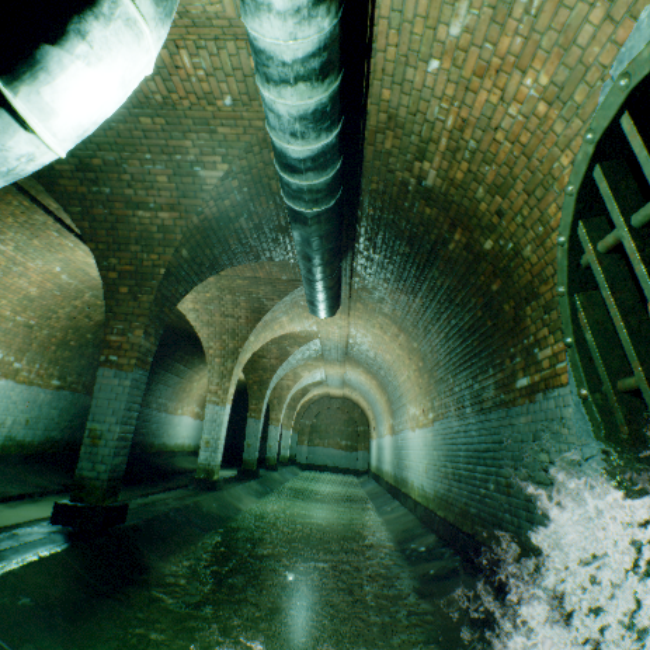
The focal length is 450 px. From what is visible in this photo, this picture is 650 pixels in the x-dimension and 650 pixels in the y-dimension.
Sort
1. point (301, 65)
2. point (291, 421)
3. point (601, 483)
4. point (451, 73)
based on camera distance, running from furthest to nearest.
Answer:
point (291, 421) > point (451, 73) > point (601, 483) > point (301, 65)

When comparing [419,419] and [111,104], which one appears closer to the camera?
[111,104]

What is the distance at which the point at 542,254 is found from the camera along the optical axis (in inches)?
162

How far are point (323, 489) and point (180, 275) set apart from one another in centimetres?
1530

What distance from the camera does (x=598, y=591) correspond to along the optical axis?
3467mm

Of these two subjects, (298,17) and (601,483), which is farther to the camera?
(601,483)

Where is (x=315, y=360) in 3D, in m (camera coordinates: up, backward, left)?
(-1.29, -17.43, 0.44)

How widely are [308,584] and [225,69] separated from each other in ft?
19.7

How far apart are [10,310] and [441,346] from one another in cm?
908

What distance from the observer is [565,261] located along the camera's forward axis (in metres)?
2.74

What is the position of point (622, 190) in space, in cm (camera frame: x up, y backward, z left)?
(69, -231, -149)

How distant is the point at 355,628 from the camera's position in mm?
4714

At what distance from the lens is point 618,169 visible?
7.69 ft

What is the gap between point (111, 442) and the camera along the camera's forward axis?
5.45 metres

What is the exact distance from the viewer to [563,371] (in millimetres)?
4027

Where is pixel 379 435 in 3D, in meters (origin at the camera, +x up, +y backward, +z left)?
(-5.12, -21.83, -2.49)

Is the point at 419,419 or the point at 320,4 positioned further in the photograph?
the point at 419,419

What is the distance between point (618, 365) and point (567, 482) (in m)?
1.67

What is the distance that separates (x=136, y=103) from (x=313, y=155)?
229cm

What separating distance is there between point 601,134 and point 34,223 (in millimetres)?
8217

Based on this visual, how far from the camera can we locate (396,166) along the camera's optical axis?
16.6ft

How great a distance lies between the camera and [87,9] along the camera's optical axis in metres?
1.37

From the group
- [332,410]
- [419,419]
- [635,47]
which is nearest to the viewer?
[635,47]
